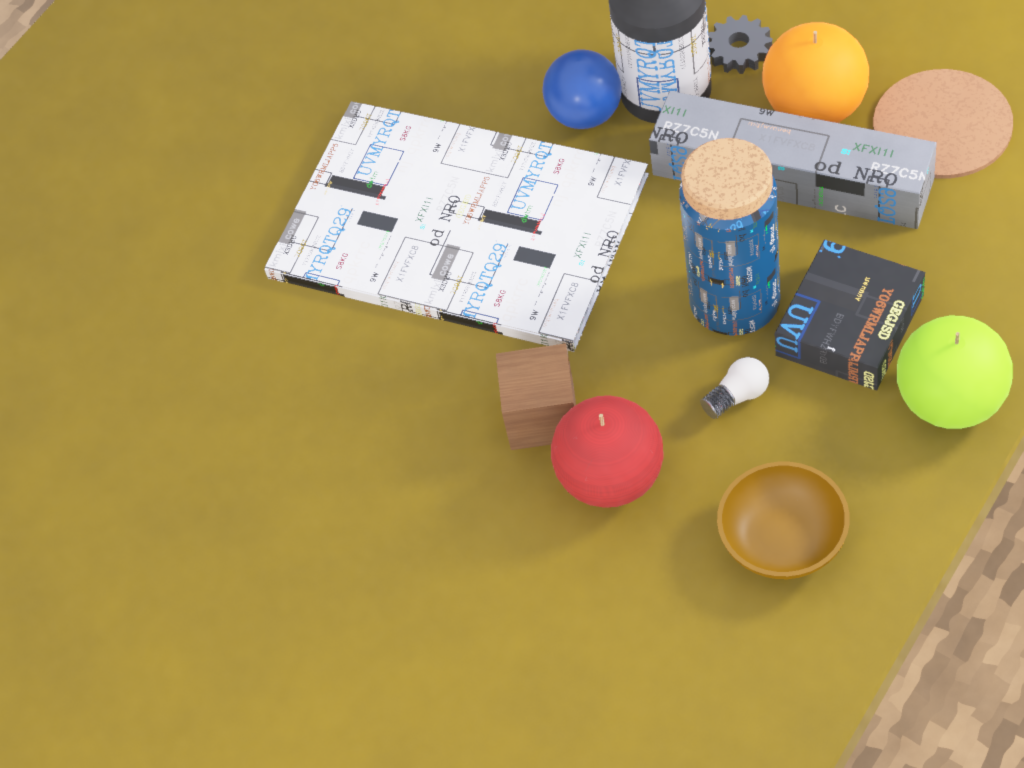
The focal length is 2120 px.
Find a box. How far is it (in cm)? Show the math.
Pixel: (806, 157)
Edge pixels: (783, 201), (800, 116)
Size in pixels = sqrt((800 - 783)^2 + (201 - 116)^2) = 87 px
True size ≈ 5.9 cm
Depth = focal length * true size / size in pixels = 2120 * 5.9 / 87 = 143.8 cm
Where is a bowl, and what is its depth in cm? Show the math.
Pixel: (783, 520)
Edge pixels: (717, 520), (849, 520)
Size in pixels = 849 - 717 = 132 px
True size ≈ 8.2 cm
Depth = focal length * true size / size in pixels = 2120 * 8.2 / 132 = 131.7 cm
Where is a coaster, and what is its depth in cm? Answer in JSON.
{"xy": [949, 118], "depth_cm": 150.2}
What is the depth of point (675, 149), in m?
1.478
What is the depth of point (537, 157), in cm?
152.0
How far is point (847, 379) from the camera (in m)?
1.396
